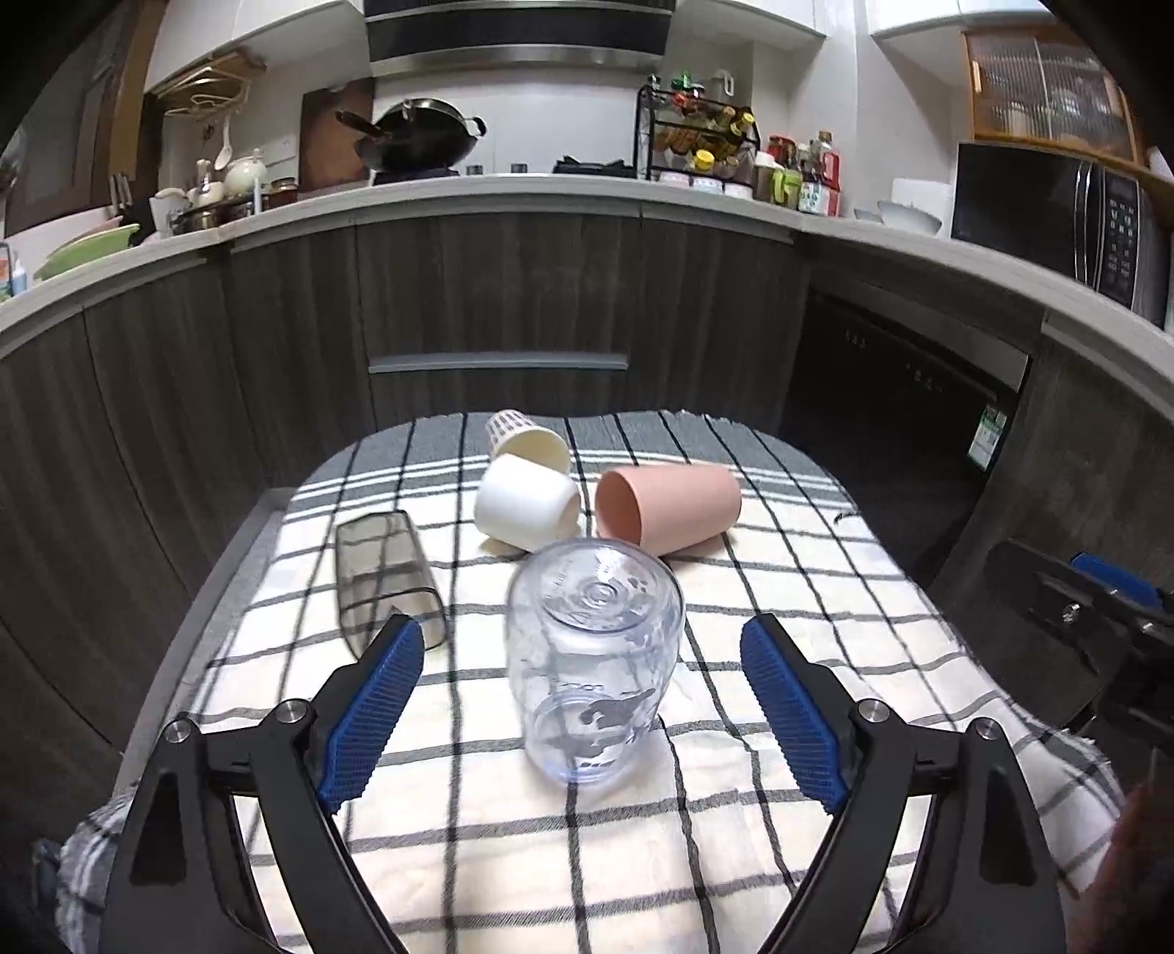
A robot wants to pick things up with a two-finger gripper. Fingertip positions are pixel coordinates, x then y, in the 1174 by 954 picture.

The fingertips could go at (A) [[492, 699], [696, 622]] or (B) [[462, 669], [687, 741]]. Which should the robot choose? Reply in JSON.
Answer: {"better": "A", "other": "slips"}

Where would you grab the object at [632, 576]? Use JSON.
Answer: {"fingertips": [[492, 613], [699, 663]]}

